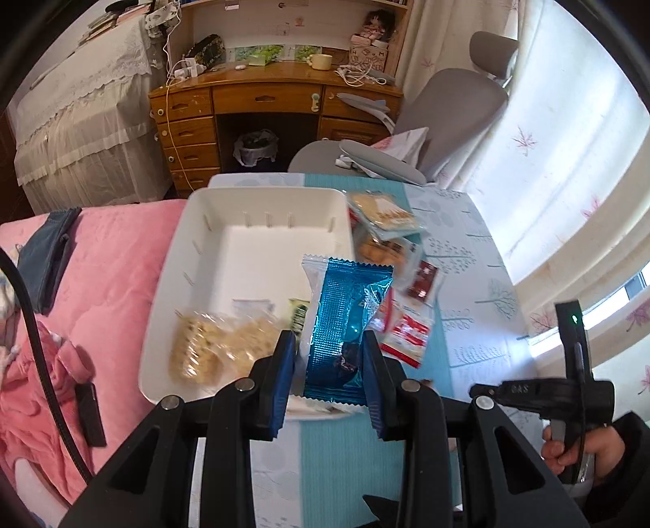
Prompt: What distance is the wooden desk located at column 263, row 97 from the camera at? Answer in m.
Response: 0.87 m

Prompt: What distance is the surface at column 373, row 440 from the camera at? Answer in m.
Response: 0.28 m

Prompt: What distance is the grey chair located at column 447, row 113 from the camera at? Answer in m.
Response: 0.58 m

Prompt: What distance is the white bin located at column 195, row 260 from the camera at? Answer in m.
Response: 0.37 m

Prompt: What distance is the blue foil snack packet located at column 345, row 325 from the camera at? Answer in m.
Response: 0.12 m

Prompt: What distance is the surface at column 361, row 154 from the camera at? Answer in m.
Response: 0.52 m

